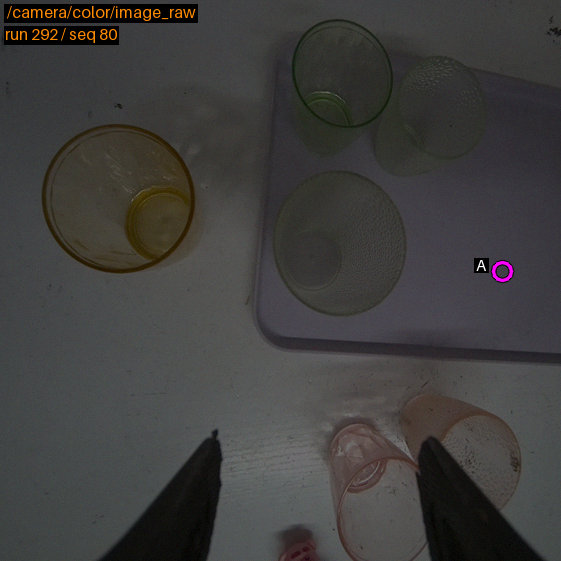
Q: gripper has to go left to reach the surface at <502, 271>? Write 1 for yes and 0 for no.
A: 0
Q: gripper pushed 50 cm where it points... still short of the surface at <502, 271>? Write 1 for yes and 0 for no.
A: 0
